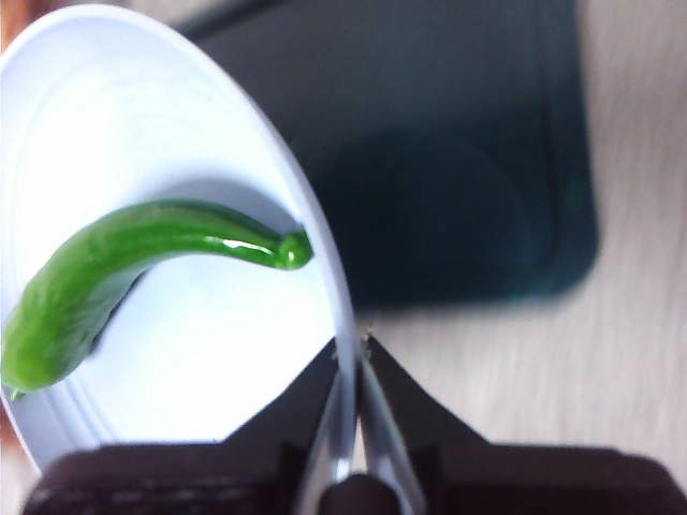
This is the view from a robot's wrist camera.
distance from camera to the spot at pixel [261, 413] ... 9 cm.
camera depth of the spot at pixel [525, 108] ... 18 cm.
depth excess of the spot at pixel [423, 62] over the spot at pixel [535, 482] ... 15 cm.
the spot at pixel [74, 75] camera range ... 16 cm.
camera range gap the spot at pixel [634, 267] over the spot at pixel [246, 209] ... 2 cm.
